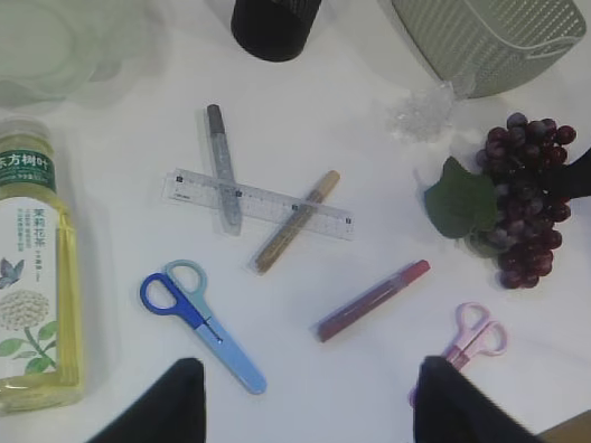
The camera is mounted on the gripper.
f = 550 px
Input: Which direction and how far sideways to align the fingertips with the blue scissors seen at x=203, y=324? Use centimeters.
Output: 7.9 centimeters to the left
Input: Estimate depth: the blue scissors seen at x=203, y=324. Use centimeters.
Output: 41.7 centimeters
